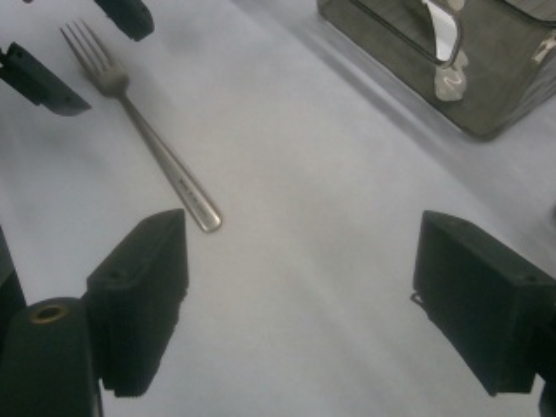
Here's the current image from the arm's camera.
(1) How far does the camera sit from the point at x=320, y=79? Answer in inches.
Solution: approximately 9.6 inches
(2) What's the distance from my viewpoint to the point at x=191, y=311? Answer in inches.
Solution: approximately 7.6 inches
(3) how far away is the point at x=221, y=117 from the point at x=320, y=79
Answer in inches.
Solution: approximately 2.7 inches
